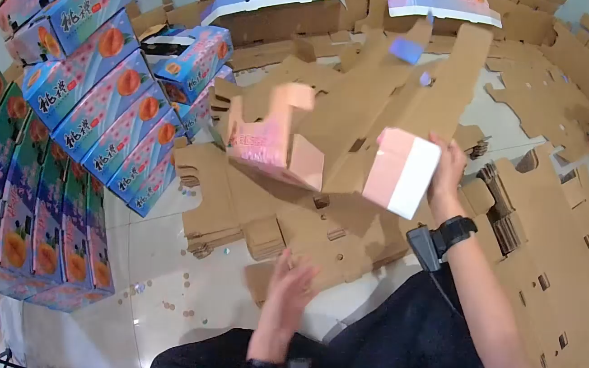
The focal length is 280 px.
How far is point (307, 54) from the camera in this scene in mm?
767

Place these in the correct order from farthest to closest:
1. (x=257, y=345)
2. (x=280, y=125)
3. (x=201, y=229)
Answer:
(x=201, y=229)
(x=280, y=125)
(x=257, y=345)

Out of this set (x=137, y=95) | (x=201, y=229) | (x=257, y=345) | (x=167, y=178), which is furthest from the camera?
(x=167, y=178)

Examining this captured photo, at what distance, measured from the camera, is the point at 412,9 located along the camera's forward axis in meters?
0.845

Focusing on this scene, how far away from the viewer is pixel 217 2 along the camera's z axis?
2.536 ft

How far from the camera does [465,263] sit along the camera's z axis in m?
0.308

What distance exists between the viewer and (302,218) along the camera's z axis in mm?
616

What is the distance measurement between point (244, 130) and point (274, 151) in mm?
128

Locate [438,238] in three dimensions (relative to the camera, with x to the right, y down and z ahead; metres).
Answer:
(0.202, 0.079, 0.349)

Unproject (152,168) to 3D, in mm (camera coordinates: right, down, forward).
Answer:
(-370, -41, 648)

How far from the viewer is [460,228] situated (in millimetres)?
322

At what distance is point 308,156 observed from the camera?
19.01 inches

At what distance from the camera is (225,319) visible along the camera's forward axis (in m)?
0.562

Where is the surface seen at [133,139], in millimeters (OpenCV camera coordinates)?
(-375, -101, 555)

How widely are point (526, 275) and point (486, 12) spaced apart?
1086mm

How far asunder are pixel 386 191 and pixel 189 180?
52.2 cm

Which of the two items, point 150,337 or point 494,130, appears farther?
point 494,130

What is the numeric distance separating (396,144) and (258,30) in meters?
0.876

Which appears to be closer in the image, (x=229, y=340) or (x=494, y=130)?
(x=229, y=340)

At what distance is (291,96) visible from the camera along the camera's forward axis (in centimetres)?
40.9

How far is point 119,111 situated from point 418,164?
572 mm

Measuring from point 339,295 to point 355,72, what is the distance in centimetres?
62.6

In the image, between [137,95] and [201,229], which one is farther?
[201,229]
